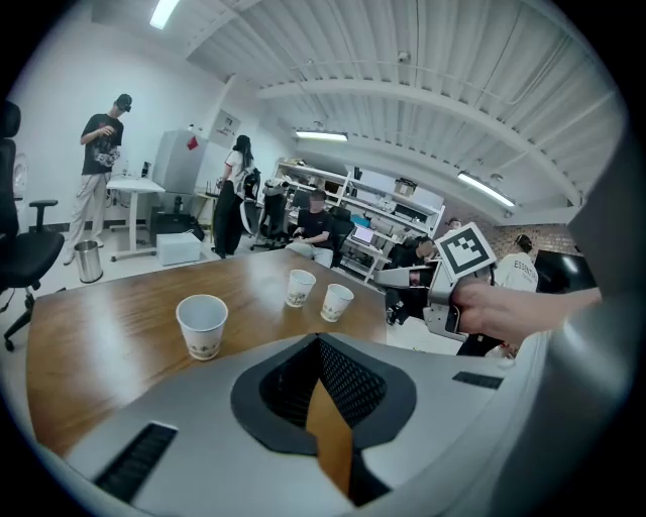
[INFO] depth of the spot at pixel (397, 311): 1.8 m.
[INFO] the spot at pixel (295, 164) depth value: 3.3 m.
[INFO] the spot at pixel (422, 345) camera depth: 1.5 m.
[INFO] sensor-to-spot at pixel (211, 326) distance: 0.2 m.
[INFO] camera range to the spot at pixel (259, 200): 3.4 m.
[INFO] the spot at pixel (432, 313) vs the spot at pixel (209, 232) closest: The spot at pixel (432, 313).
